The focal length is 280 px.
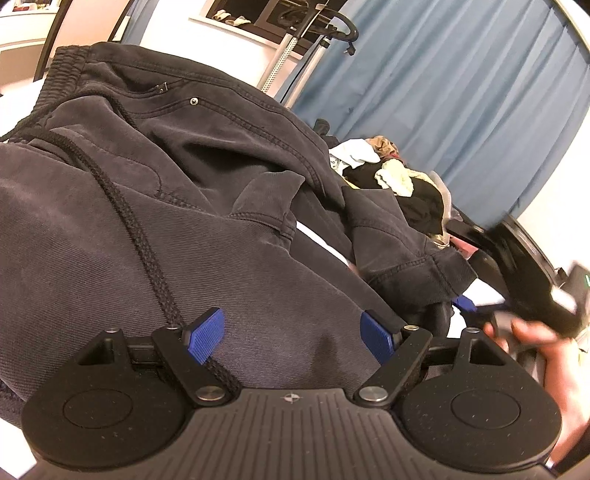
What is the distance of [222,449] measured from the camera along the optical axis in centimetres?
4.4

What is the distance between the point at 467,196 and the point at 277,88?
1.292 meters

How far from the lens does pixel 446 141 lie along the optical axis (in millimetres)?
1284

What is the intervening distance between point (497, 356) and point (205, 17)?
1.696m

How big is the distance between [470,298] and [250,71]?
1437mm

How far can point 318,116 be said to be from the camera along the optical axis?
1313 millimetres

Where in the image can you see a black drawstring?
(139,236)

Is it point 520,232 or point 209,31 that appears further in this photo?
point 209,31

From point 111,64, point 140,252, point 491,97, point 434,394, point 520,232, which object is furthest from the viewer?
point 491,97

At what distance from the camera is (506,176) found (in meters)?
1.338

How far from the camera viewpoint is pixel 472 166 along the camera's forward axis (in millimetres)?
1347

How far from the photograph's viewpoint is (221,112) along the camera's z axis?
0.276m

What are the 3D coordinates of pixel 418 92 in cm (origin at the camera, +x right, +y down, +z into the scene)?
(66.1, -81.2, 117.1)

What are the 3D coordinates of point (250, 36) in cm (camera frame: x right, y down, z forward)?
(-20.8, -109.6, 111.6)

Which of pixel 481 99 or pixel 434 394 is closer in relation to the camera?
pixel 434 394

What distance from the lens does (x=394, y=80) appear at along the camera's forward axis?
3.800 feet

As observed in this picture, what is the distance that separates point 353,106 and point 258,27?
2.271 feet

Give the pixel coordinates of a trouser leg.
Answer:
[412, 265]

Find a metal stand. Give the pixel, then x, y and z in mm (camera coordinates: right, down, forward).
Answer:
(291, 47), at (3, -783, 878)

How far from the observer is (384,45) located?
3.436ft
